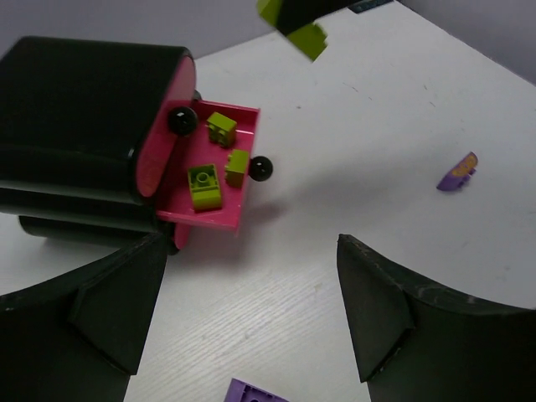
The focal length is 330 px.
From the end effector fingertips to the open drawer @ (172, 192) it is 0.252m.
